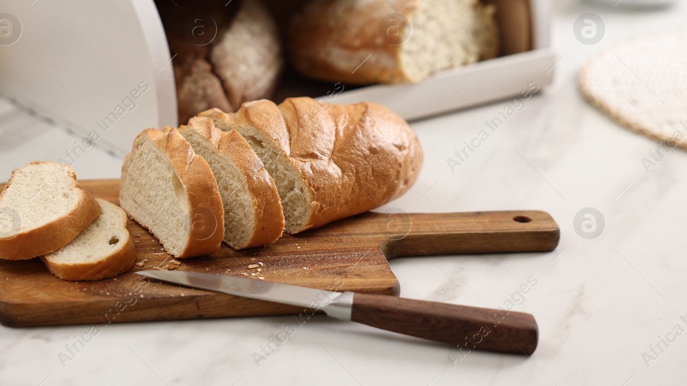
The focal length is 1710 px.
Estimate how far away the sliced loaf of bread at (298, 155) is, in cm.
108.9
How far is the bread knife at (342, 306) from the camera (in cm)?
98.7
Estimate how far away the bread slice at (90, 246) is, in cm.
102.4
